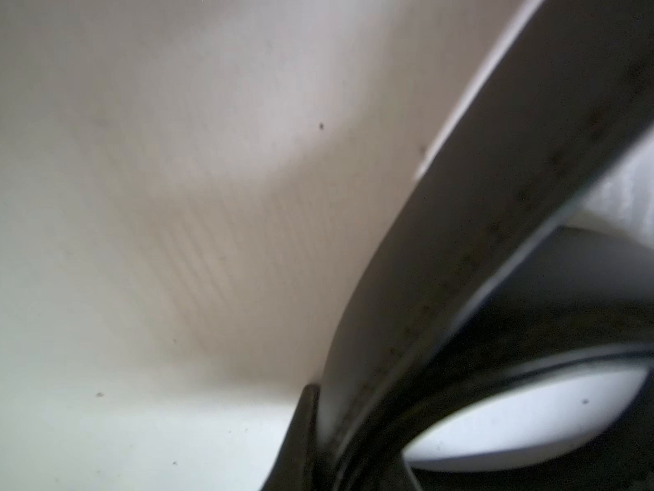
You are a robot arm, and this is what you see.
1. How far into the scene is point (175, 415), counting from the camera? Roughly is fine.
4 in
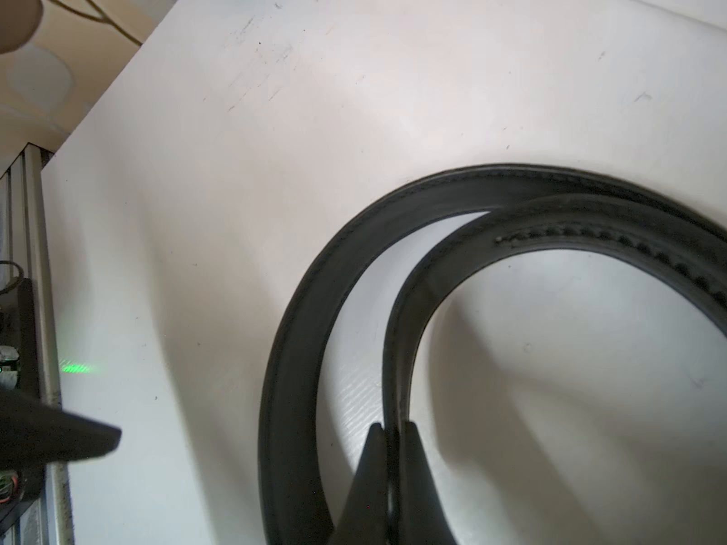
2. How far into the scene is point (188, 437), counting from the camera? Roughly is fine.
7 in
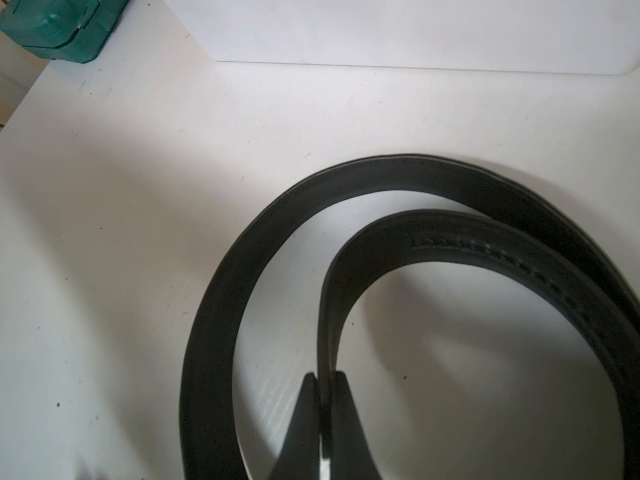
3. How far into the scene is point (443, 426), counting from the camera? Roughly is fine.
5 in
